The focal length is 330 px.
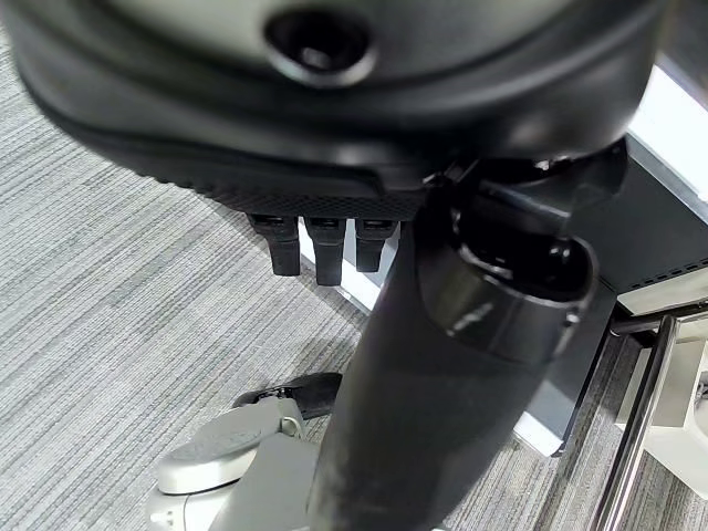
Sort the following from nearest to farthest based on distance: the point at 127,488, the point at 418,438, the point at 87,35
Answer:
1. the point at 87,35
2. the point at 418,438
3. the point at 127,488

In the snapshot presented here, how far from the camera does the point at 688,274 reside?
56.1 cm

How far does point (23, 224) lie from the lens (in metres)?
0.546

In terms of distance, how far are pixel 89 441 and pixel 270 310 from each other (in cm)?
32.2

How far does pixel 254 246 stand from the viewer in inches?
25.13

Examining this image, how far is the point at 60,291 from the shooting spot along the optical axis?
536mm

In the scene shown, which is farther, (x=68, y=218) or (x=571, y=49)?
(x=68, y=218)

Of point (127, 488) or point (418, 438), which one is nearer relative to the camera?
point (418, 438)

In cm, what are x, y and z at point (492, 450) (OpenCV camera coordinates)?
(2.9, 4.0, 7.8)

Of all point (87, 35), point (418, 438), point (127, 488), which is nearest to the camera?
point (87, 35)

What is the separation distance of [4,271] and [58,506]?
0.365 metres

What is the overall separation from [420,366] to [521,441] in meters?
0.697

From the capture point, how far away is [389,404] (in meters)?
0.079

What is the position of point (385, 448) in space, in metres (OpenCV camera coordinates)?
(0.004, 0.043, 0.083)

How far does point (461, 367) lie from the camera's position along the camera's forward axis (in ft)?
0.223

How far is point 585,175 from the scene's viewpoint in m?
0.065

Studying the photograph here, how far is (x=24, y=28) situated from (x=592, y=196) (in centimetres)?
9.5

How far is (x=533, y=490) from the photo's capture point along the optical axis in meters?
0.625

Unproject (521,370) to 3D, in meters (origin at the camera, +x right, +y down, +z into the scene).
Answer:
(0.030, 0.018, 0.065)

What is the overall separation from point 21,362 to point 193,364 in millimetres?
240

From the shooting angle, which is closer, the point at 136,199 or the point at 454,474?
the point at 454,474

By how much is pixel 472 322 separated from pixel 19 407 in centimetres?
70.5

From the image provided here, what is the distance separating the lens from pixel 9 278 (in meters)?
0.520
